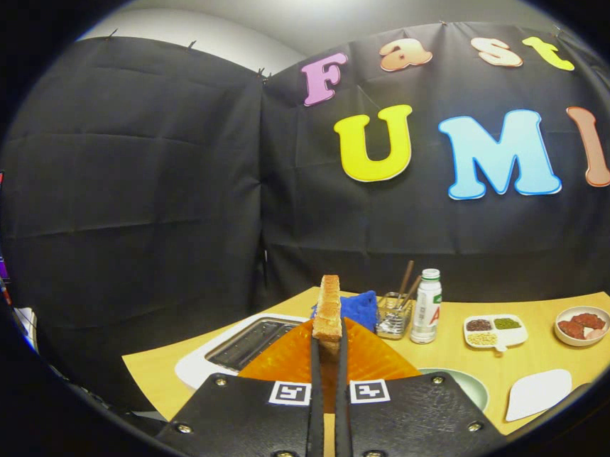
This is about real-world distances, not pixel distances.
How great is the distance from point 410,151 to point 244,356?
0.748 metres

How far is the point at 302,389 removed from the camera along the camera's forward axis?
0.064 metres

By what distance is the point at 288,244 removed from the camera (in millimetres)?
1026

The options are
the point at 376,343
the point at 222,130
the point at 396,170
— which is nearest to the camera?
the point at 376,343

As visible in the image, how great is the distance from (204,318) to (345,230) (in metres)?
0.751

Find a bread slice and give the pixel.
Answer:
(328, 308)

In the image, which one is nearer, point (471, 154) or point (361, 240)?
point (471, 154)

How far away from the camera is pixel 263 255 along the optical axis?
1.174m

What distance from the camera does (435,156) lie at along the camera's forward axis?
597 millimetres

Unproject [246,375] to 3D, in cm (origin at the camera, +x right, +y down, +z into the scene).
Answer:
(-2.7, 7.1, 7.8)

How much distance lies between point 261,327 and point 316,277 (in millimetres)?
635

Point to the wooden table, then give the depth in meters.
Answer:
[438,358], 0.358 meters

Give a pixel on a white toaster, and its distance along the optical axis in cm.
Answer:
(246, 343), 26.4 cm

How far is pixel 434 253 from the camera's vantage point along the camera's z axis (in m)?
0.615

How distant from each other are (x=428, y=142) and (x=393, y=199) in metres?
0.246

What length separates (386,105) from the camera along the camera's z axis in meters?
0.697

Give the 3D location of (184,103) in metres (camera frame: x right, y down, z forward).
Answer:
(-0.560, -0.634, 0.792)

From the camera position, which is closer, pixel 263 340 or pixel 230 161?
pixel 263 340

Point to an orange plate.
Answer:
(289, 358)

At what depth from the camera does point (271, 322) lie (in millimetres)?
333

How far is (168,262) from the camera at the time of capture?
796 mm

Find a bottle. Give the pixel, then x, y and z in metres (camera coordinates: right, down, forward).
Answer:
(426, 306), at (0.244, 0.185, 0.404)
